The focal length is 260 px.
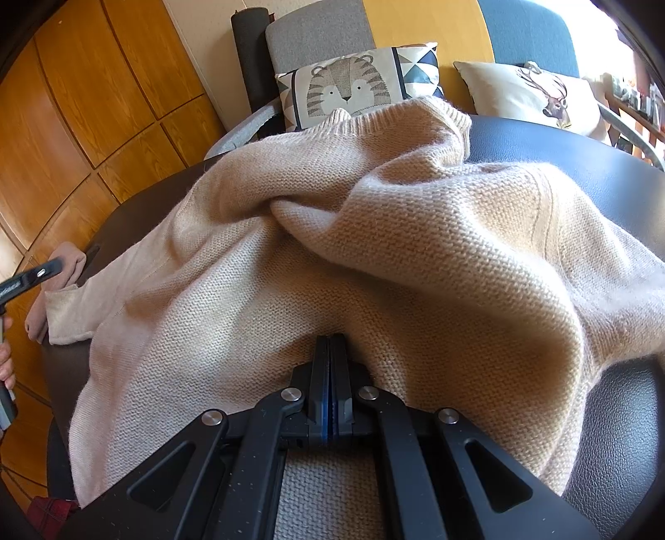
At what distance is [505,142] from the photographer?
0.187 m

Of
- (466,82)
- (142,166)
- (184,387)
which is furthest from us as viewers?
(142,166)

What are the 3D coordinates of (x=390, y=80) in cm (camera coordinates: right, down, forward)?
(17.2, -53.2, 52.6)

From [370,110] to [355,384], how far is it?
0.716 m

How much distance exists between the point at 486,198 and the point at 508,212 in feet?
0.038

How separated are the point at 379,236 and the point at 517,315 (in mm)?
52

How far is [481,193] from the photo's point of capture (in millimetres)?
73

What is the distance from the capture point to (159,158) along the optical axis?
33.13 inches

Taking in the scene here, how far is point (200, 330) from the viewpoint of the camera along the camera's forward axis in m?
0.100

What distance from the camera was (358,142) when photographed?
0.138m

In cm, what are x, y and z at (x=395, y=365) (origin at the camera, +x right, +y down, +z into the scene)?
(2.5, 3.2, 8.6)

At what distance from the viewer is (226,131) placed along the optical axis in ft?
3.881

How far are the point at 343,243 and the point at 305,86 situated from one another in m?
0.769

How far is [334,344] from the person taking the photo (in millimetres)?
99

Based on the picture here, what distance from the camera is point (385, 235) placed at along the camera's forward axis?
8.2 cm

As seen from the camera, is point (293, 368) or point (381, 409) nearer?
point (381, 409)

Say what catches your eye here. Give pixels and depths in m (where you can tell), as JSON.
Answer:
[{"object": "dark round table", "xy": [582, 162]}, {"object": "dark roll", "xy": [250, 54]}, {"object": "deer cushion", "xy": [532, 91]}, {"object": "tiger cushion", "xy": [344, 87], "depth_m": 0.579}, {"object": "beige knit sweater", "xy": [373, 248], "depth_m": 0.086}, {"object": "grey armchair", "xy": [316, 29]}]

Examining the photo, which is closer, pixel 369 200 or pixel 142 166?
pixel 369 200
